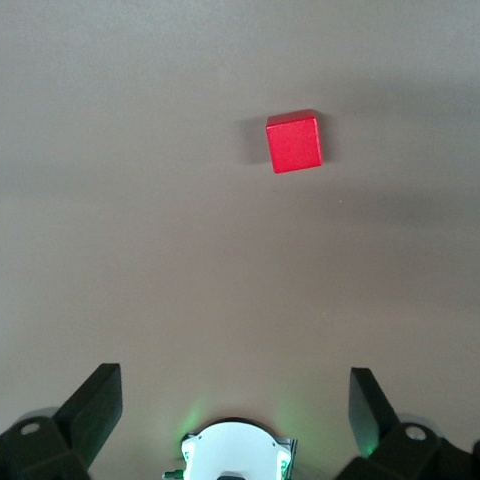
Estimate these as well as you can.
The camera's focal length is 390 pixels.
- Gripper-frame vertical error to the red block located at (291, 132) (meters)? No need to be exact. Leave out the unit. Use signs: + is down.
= -0.15
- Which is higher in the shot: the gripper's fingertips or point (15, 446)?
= the gripper's fingertips
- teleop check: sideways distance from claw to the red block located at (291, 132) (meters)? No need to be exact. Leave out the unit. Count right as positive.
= 0.04
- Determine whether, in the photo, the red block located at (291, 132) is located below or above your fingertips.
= above
